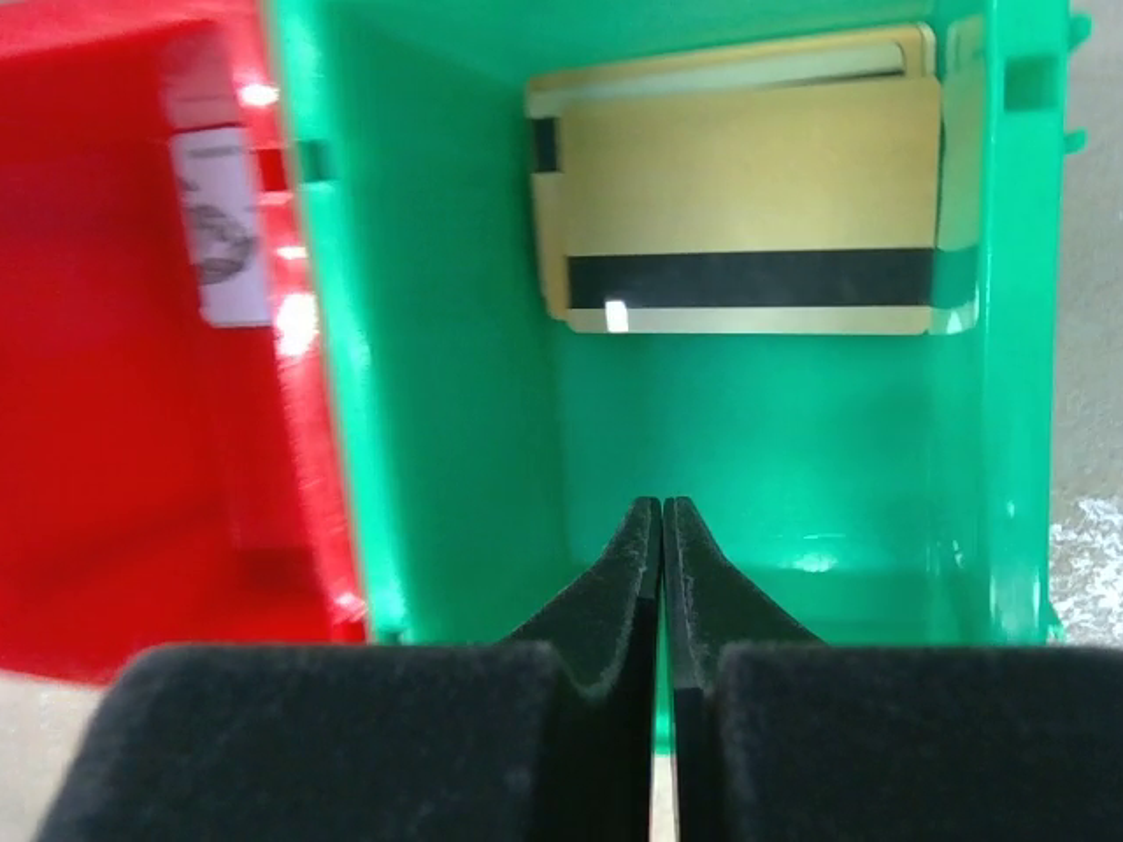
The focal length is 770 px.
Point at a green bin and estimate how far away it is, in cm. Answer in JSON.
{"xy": [850, 446], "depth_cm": 19.3}
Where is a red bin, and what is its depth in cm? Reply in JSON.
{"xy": [127, 472], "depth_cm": 21.4}
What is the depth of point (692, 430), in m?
0.202
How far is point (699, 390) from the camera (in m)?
0.199
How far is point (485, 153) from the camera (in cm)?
16.7
